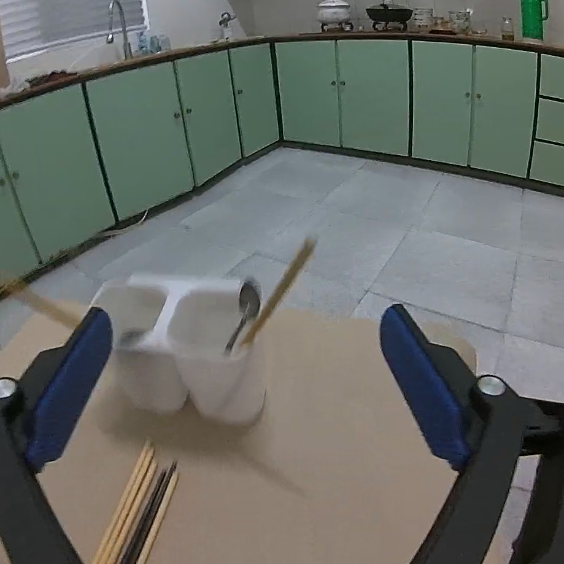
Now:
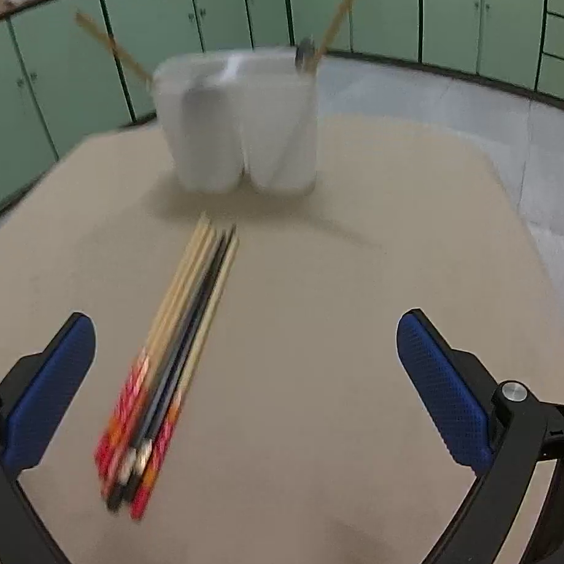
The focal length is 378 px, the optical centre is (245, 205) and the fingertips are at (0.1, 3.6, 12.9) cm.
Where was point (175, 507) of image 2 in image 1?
out of view
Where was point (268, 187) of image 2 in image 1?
[213, 415]
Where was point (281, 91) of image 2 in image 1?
[222, 354]
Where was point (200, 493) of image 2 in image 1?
out of view
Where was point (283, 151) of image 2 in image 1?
[227, 392]
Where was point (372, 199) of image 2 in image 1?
[319, 434]
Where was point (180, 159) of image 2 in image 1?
[127, 378]
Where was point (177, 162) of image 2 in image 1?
[124, 378]
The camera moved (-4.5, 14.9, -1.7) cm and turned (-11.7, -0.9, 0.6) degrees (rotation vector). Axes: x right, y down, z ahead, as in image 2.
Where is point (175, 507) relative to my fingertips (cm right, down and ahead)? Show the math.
Match in image 1: out of view, so can't triangulate
Estimated depth ≈ 15.5 cm
Right of the camera ≈ -3.8 cm
Down from the camera ≈ 16.5 cm
Offset = (right, down, depth) − fingertips = (-3.8, 16.5, 15.5) − (0.1, 3.6, 12.9) = (-3.9, 12.9, 2.6) cm
Between the fingers? no
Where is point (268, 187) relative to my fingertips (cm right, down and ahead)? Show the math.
Match in image 1: (213, 415)
Lens distortion: too large to triangulate
Estimated depth ≈ 36.7 cm
Right of the camera = (x − centre x) × depth / focal length = (268 − 245) × 36.7 / 378 = 2.2 cm
Down from the camera = (y − centre y) × depth / focal length = (187 − 205) × 36.7 / 378 = -1.7 cm
Offset = (right, down, depth) − fingertips = (2.2, -1.7, 36.7) − (0.1, 3.6, 12.9) = (2.1, -5.3, 23.8) cm
Between the fingers? no
